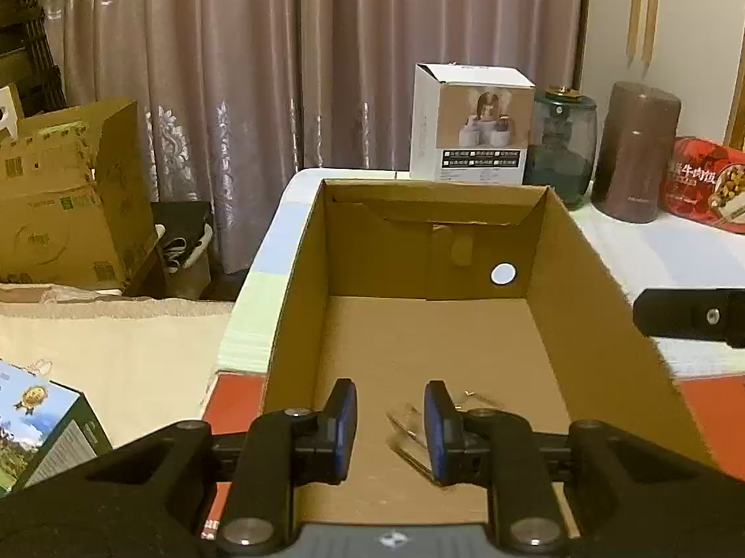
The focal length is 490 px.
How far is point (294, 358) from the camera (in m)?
0.30
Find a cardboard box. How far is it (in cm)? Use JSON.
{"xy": [473, 113], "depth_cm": 59.0}
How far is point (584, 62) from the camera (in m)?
1.35
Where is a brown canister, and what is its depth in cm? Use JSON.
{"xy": [641, 122], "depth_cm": 60.1}
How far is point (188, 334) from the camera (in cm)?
83.5
